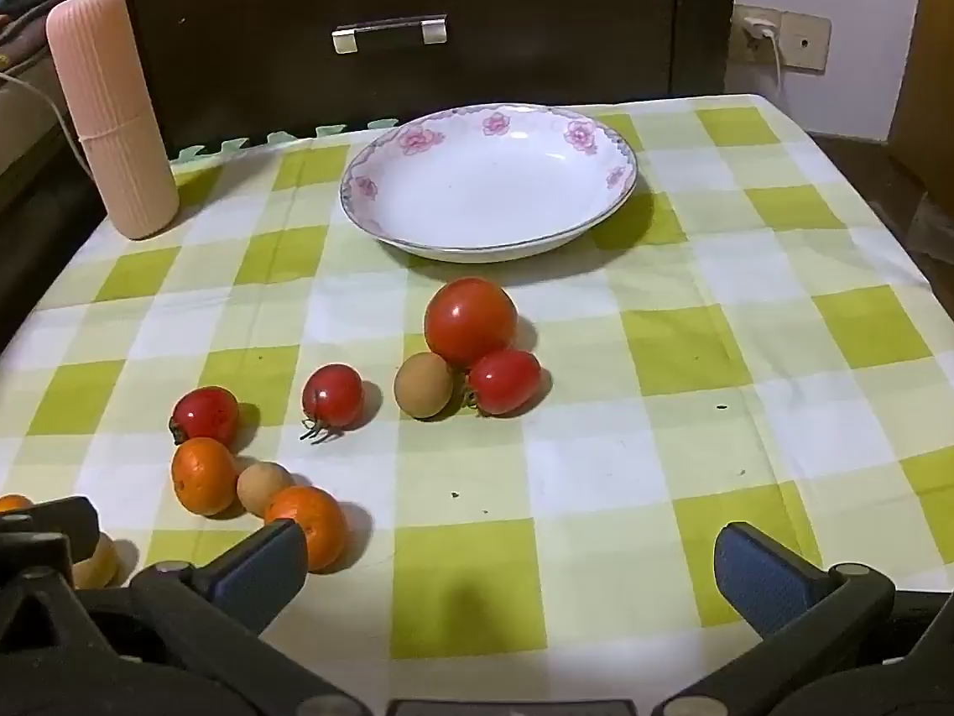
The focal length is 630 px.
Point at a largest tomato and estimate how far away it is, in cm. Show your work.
Pixel: (470, 316)
Opposite edges: (427, 342), (508, 297)
Size in the image = √((508 − 427)² + (342 − 297)²) = 93 px
True size ≈ 4.3 cm
Depth = focal length × true size / size in the image = 630 × 4.3 / 93 = 29.1 cm
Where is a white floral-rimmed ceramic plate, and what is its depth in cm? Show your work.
Pixel: (470, 183)
Opposite edges: (341, 197), (636, 168)
Size in the image = √((636 − 341)² + (197 − 168)²) = 296 px
True size ≈ 18.3 cm
Depth = focal length × true size / size in the image = 630 × 18.3 / 296 = 38.9 cm
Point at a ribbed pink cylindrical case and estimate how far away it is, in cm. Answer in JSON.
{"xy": [92, 43], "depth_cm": 28.9}
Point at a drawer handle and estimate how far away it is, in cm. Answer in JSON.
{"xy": [395, 31], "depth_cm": 42.9}
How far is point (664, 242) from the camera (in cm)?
36.6
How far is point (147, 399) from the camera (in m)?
0.30
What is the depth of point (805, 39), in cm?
78.2
